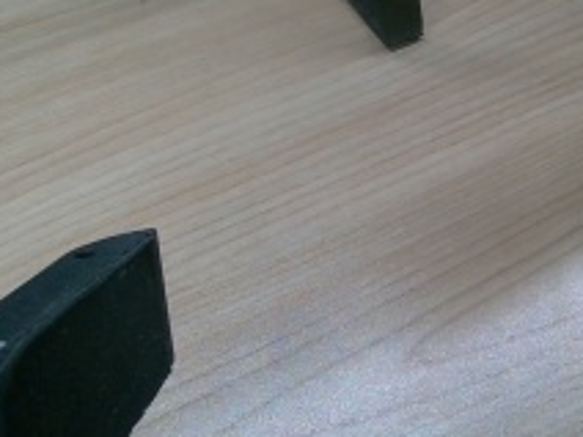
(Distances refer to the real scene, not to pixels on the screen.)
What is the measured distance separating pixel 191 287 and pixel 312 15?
0.393ft

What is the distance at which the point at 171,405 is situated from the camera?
0.133 meters

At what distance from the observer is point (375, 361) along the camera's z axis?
12.5 cm

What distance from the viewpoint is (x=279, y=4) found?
9.19 inches

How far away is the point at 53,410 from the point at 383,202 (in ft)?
0.328

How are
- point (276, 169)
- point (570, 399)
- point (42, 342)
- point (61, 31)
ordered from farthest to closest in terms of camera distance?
point (61, 31)
point (276, 169)
point (570, 399)
point (42, 342)

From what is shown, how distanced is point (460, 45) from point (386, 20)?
0.084 feet

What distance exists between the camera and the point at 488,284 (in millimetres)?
129

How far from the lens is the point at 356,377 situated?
0.124 meters

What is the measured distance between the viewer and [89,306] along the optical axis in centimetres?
7.8

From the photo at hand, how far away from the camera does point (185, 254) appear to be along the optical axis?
161mm

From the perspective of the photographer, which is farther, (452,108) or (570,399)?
(452,108)

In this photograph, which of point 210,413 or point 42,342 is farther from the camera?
point 210,413

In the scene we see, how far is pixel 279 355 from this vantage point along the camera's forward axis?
0.133 meters

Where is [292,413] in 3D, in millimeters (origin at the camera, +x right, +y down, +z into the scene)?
(1, 40, 124)

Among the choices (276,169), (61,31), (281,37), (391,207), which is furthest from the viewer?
(61,31)

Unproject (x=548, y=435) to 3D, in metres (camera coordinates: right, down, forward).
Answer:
(0.048, 0.041, 0.105)

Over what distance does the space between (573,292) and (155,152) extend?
0.423 feet

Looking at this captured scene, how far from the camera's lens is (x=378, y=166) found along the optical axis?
0.162 m

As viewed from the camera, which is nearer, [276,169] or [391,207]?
[391,207]

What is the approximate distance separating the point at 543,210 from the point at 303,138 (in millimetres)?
73

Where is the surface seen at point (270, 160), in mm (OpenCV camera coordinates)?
(-5, -17, 175)

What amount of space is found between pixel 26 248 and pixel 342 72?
0.106 meters
